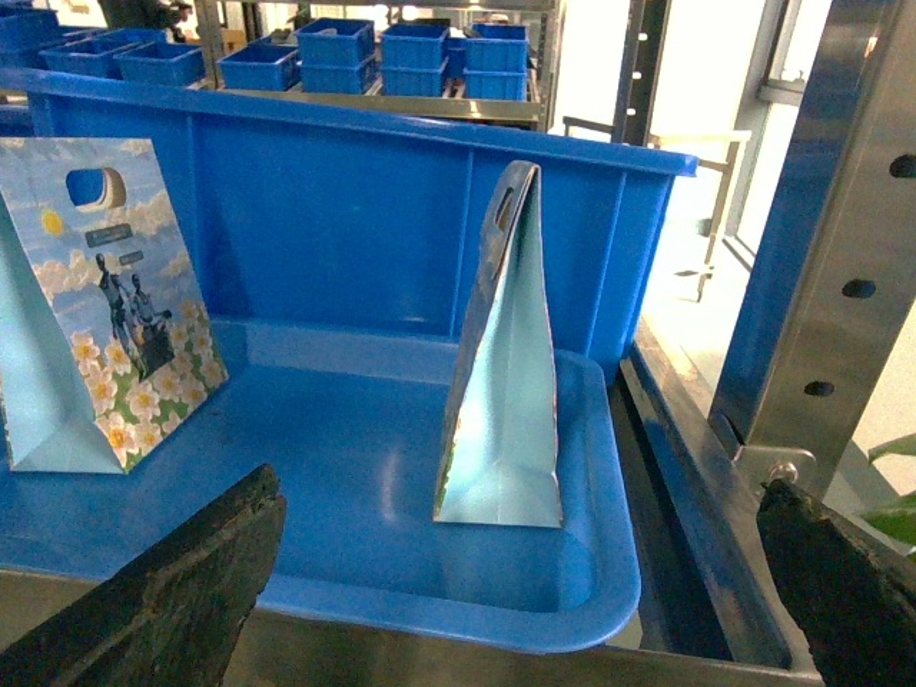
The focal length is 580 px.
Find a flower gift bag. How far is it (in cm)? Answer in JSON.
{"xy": [109, 358], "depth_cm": 28.3}
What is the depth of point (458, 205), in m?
0.386
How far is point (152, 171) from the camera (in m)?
0.333
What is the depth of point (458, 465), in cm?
25.3
